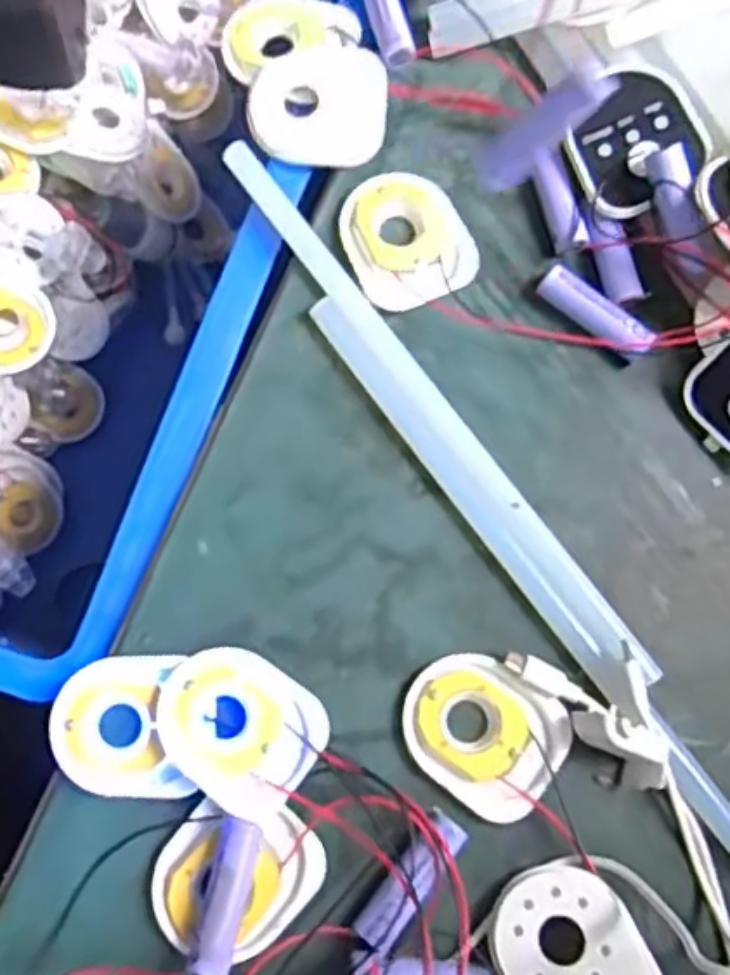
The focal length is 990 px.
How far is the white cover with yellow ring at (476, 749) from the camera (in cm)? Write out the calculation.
Edges: (410, 683), (552, 781)
Physical size ≈ 6.3 cm
Size in pixels = √((552 - 410)² + (781 - 683)²) = 173 px
Distance from the camera = focal length × physical size / size in pixels = 990 × 6.3 / 173 = 36.1 cm
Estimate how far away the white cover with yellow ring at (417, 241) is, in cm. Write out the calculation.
Edges: (371, 177), (433, 301)
Physical size ≈ 5.7 cm
Size in pixels = √((433 - 371)² + (301 - 177)²) = 139 px
Distance from the camera = focal length × physical size / size in pixels = 990 × 5.7 / 139 = 40.6 cm
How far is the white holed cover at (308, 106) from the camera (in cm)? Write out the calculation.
Edges: (245, 106), (388, 106)
Physical size ≈ 6.1 cm
Size in pixels = 388 - 245 = 143 px
Distance from the camera = focal length × physical size / size in pixels = 990 × 6.1 / 143 = 42.2 cm
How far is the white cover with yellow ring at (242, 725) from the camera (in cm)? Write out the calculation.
Edges: (168, 675), (303, 779)
Physical size ≈ 6.1 cm
Size in pixels = √((303 - 168)² + (779 - 675)²) = 170 px
Distance from the camera = focal length × physical size / size in pixels = 990 × 6.1 / 170 = 35.5 cm
